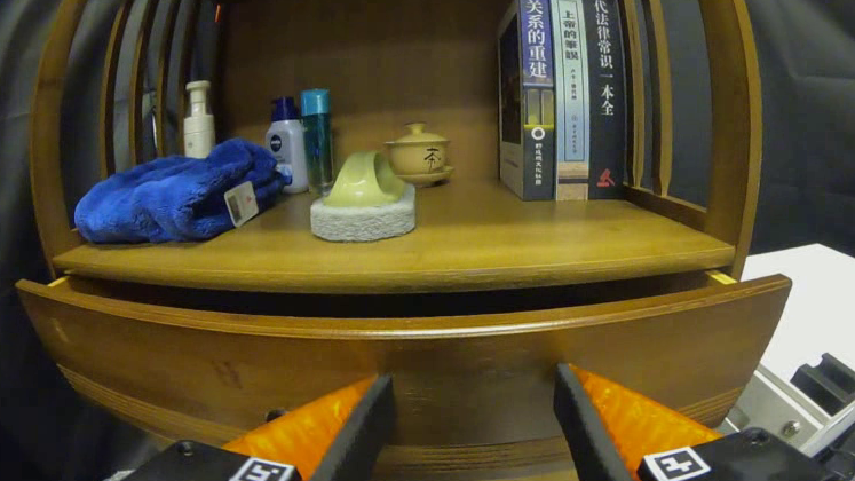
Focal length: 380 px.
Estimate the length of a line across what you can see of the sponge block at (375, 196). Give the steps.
Real size ≈ 7.1 cm
Edge pixels: (323, 196), (416, 196)
Apparent size = 416 - 323 = 93 px
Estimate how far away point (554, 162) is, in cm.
35.6
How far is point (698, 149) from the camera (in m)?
0.948
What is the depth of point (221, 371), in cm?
13.0
